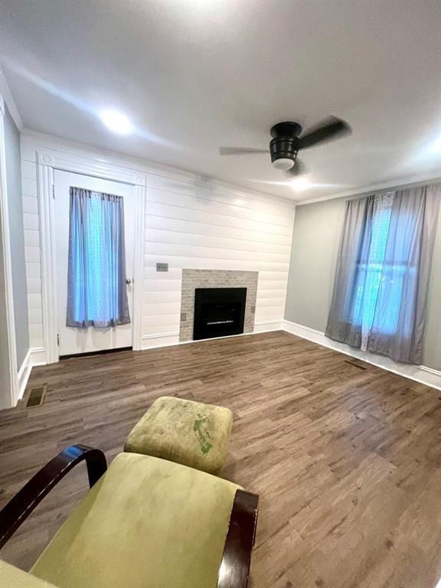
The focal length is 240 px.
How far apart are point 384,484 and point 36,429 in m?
2.52

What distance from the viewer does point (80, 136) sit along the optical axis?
98.7 inches

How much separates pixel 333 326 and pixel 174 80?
3.70 m

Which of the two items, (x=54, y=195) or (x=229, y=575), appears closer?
(x=229, y=575)

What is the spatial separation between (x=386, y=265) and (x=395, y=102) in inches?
82.8

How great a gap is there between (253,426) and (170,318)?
2034 mm

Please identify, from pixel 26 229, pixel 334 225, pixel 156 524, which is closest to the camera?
pixel 156 524

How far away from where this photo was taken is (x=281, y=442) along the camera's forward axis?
1841 millimetres

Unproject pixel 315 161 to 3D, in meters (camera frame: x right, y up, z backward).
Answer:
(1.08, 1.50, -2.66)

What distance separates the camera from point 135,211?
10.1 ft

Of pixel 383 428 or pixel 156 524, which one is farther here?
pixel 383 428

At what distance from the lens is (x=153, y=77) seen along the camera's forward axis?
158 cm

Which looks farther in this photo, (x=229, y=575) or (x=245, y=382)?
(x=245, y=382)

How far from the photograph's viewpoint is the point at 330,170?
2906 millimetres

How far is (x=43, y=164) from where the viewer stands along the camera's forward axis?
99.0 inches

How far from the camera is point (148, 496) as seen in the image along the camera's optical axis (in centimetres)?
93

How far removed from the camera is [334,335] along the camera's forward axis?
385cm

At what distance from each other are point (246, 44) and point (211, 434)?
2.19m

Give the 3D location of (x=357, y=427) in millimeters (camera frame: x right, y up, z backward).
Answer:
(1210, -1183, -2086)

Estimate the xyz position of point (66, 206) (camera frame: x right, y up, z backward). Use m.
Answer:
(-1.74, 0.99, -2.67)

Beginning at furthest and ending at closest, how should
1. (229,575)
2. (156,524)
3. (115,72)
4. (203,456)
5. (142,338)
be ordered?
(142,338) → (115,72) → (203,456) → (156,524) → (229,575)

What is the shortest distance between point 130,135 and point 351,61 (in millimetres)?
1989

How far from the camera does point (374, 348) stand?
132 inches
